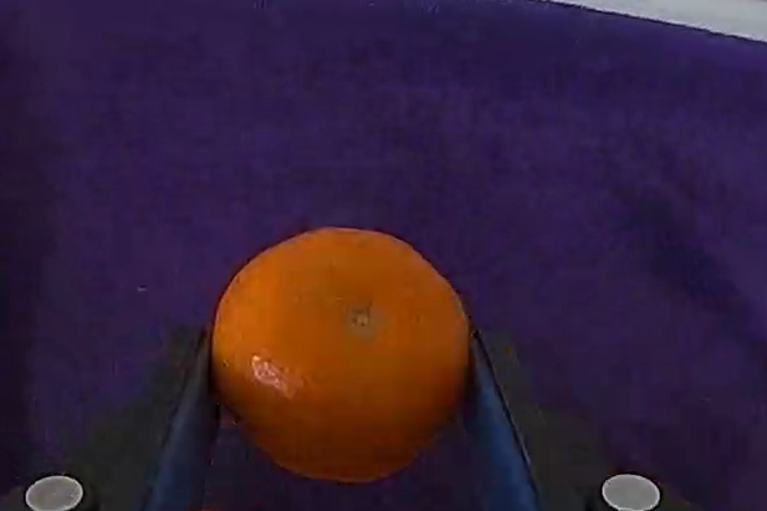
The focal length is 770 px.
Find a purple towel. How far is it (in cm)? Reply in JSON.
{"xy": [727, 254], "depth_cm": 20.4}
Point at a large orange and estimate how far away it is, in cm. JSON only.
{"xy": [341, 343], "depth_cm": 10.2}
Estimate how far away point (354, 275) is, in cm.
10.9
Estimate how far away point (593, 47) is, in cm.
22.0
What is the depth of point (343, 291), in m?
0.107
